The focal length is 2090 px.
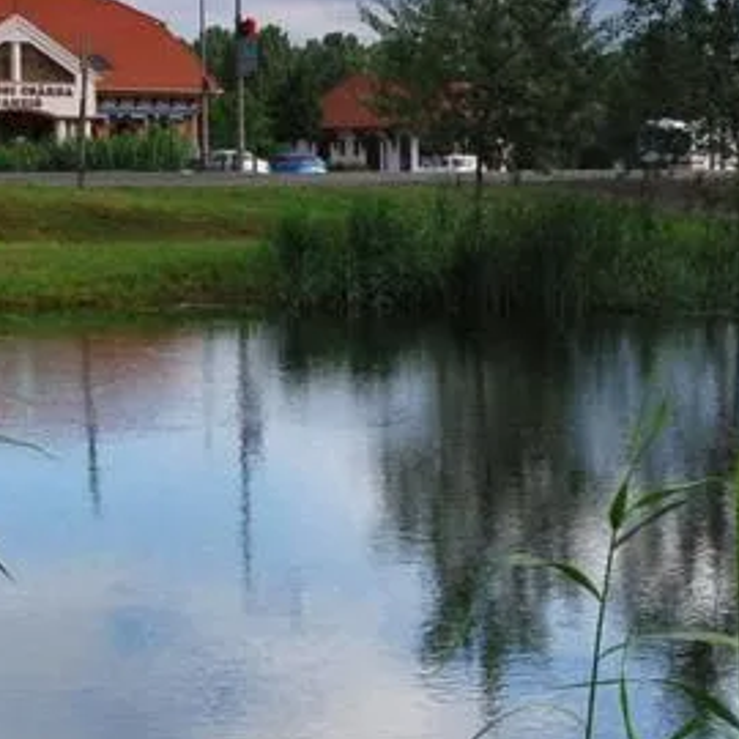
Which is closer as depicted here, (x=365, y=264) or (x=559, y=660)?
(x=559, y=660)

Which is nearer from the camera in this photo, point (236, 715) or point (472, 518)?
point (236, 715)

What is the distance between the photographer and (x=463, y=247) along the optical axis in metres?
25.0

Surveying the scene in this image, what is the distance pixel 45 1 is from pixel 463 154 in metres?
45.1

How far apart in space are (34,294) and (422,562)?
15.2m

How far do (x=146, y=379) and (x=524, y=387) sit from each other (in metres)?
3.23

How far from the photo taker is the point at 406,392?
17.4 metres

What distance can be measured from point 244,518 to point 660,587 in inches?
106

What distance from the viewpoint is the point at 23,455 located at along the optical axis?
13654 millimetres

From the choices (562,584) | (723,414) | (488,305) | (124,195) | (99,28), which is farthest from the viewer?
(99,28)

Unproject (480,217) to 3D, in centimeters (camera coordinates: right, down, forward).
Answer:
(135, -185, 2542)

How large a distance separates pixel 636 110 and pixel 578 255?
8.13 ft

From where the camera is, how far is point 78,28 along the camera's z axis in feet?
231

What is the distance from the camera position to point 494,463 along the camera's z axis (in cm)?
1353

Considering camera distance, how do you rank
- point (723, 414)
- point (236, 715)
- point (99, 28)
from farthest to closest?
1. point (99, 28)
2. point (723, 414)
3. point (236, 715)

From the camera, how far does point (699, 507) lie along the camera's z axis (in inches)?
469

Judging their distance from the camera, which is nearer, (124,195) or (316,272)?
(316,272)

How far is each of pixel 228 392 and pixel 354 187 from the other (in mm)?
21954

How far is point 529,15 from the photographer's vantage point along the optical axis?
90.2ft

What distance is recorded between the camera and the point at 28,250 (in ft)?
92.2

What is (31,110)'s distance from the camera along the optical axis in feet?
211

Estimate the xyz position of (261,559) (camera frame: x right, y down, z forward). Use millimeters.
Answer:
(-540, 944, 10480)

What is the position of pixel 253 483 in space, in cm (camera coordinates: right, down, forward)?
(-71, 69, 1277)
